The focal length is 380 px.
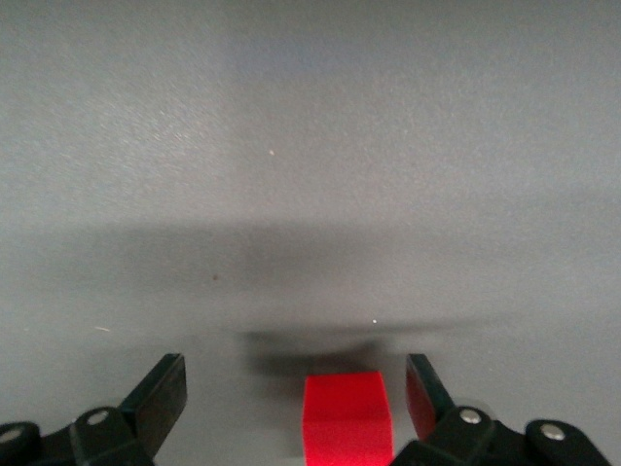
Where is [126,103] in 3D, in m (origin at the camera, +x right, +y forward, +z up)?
(-0.078, 0.159, 0.055)

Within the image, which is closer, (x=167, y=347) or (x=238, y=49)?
(x=238, y=49)

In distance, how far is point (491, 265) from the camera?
165mm

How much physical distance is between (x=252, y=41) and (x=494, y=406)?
0.646 feet

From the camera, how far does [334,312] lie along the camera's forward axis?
0.561ft

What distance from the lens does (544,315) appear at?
6.63 inches

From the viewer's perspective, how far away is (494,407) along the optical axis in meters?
0.176

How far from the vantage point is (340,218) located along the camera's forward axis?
16.4 cm

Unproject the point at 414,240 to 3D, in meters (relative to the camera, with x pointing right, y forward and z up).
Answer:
(0.045, 0.165, -0.003)

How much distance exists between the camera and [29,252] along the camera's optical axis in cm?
17.1

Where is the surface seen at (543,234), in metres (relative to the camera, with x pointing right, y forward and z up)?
(0.102, 0.163, -0.001)

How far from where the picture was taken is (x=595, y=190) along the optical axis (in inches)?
6.26

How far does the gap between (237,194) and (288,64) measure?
5.8 cm

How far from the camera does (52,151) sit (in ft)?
0.536

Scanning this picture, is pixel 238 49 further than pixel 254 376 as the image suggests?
No

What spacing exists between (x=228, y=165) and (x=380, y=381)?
0.379 ft

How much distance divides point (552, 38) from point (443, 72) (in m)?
0.045

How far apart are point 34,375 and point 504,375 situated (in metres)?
0.224

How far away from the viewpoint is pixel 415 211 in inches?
6.41

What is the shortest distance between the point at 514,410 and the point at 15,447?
0.629 ft
